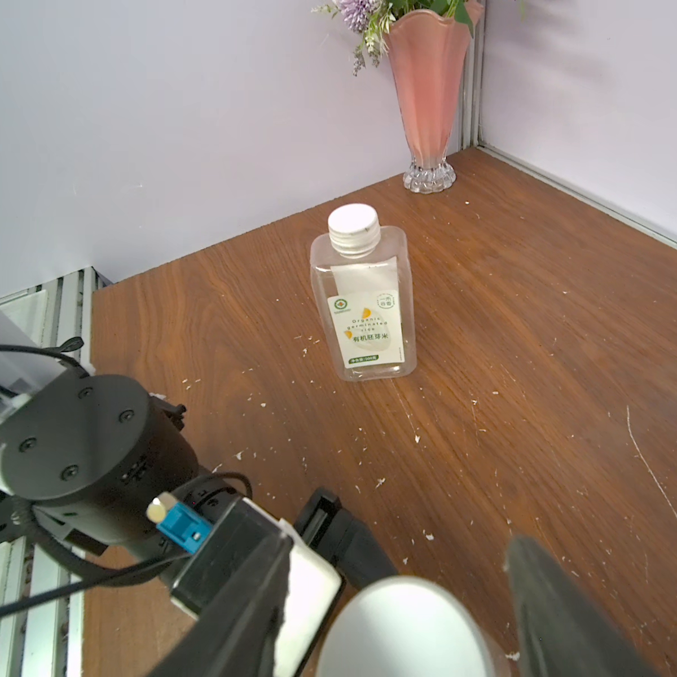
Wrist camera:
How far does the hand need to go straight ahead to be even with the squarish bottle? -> The squarish bottle is 232 mm ahead.
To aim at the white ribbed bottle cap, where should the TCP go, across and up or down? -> Roughly 25 mm left and 34 mm up.
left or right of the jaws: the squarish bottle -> Left, judging by the image.
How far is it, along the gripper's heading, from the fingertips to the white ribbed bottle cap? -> That'd be 247 mm.
